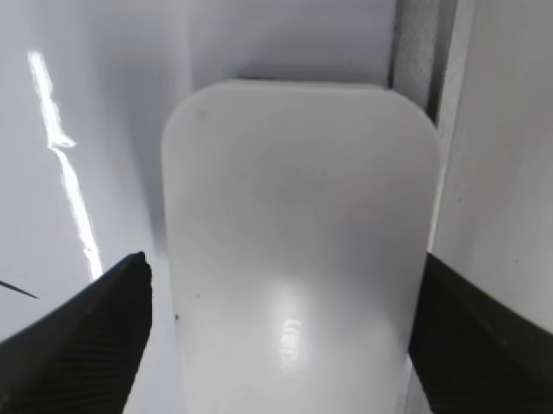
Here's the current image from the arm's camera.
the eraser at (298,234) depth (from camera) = 0.098 m
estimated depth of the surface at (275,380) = 0.116 m
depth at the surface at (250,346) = 0.112 m
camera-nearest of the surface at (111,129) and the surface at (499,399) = the surface at (499,399)
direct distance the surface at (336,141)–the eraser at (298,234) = 0.023 m
